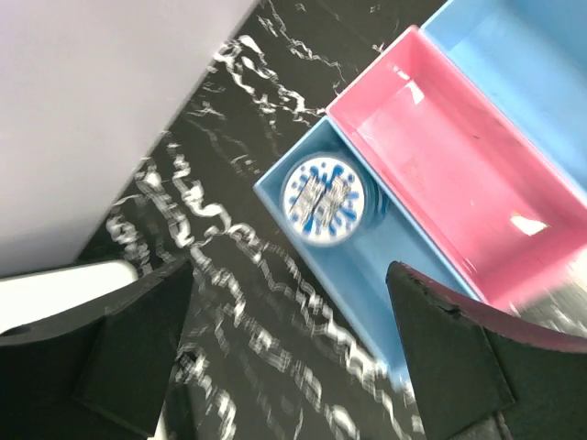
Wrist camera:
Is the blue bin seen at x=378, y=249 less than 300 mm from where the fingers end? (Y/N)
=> Y.
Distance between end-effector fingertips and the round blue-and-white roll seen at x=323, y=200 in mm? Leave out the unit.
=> 101
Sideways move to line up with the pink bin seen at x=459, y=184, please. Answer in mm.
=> right 127
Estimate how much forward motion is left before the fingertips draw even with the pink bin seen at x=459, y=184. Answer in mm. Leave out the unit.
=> 118
